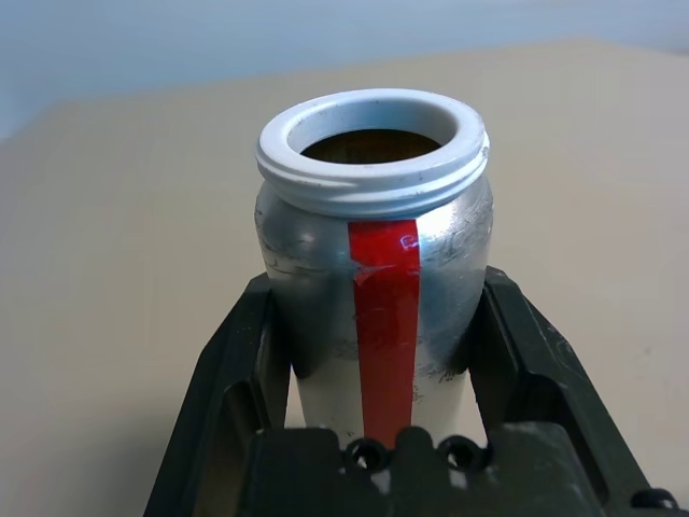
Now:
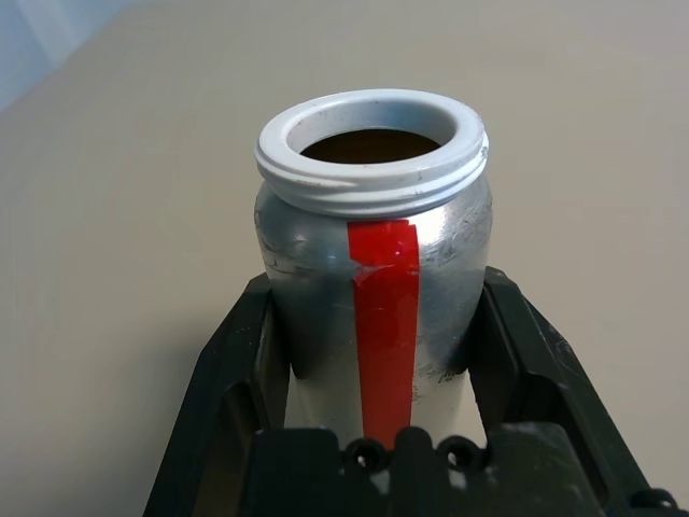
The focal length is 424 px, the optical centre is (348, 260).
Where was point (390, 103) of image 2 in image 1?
moved
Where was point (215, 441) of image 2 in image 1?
on the gripper
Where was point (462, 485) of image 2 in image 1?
on the gripper
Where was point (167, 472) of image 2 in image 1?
on the gripper
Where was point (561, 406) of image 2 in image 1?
on the gripper
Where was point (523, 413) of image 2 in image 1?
on the gripper
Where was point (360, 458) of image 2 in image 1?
on the gripper
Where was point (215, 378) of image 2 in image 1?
on the gripper
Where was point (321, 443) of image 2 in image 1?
on the gripper
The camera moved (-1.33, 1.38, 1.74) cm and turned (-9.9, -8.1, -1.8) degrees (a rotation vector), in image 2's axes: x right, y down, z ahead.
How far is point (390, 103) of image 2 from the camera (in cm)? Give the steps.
In image 1: it moved, so can't triangulate
Depth by eye ≈ 9.7 cm
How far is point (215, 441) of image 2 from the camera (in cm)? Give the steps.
In image 1: it moves with the camera, so can't triangulate
Depth by eye ≈ 7.0 cm
